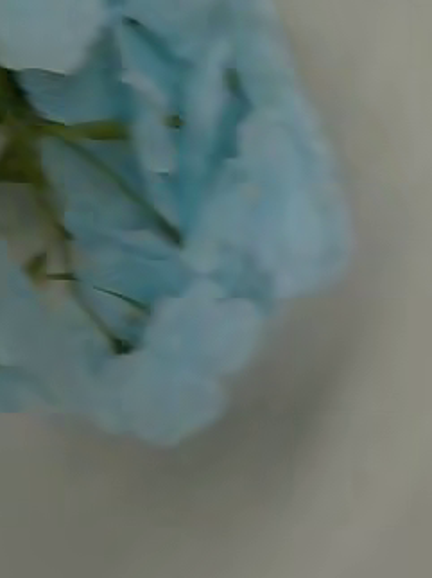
Measured from the camera, the surface at (377, 347) is 22.8 cm away.
The actual distance between the surface at (251, 498) and the surface at (328, 435) is close to 3.6 cm.
The range from the camera to the surface at (328, 435) is 23.6 cm.
